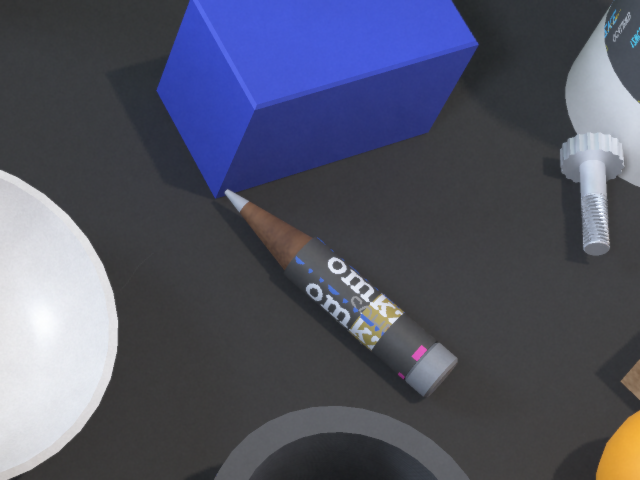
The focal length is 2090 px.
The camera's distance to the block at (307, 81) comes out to 72 cm.
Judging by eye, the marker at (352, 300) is 73 cm from the camera.
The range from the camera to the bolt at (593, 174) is 79 cm.
